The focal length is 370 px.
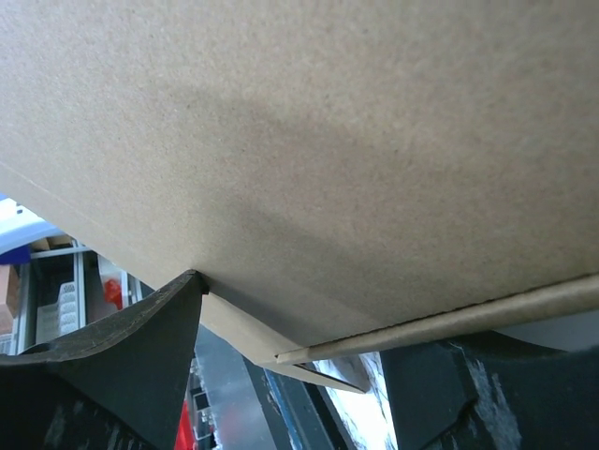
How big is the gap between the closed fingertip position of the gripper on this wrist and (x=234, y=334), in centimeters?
5.5

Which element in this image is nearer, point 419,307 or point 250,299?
point 419,307

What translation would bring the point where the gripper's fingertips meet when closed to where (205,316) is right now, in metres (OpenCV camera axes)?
(-0.042, 0.025, 0.034)

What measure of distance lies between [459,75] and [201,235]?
92 mm

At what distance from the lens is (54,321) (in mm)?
2810

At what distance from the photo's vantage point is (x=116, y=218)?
152mm

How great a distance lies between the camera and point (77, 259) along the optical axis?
302.4cm

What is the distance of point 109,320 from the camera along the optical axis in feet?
0.30

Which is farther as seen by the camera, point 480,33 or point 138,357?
point 138,357

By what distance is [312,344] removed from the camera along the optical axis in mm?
134

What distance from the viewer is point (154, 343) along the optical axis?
0.09 meters

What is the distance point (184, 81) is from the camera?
7.4cm

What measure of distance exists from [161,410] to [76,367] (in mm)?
43

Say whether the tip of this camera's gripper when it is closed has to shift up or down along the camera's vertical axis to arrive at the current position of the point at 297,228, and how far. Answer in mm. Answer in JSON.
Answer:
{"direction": "up", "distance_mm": 19}

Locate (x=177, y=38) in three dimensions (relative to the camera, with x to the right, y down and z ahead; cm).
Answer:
(-2.3, -3.5, 6.7)

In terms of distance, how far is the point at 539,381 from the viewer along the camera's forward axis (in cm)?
4.5

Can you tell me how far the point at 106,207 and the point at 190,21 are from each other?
108mm

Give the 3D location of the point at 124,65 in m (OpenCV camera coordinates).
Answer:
(-0.039, -0.036, 0.080)

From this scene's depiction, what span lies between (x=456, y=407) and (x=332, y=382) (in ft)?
0.45

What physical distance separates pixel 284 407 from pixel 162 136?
0.928ft

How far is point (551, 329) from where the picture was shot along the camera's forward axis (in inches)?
3.94

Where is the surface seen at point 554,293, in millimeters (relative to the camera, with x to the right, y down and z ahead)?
(42, 11, 61)

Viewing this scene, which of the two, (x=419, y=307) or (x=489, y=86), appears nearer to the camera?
(x=489, y=86)

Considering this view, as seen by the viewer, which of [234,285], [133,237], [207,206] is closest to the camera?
[207,206]

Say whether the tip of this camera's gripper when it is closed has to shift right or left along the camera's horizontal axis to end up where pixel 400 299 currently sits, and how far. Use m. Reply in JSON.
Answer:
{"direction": "right", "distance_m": 0.029}

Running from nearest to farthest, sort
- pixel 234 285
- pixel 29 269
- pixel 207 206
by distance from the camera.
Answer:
1. pixel 207 206
2. pixel 234 285
3. pixel 29 269
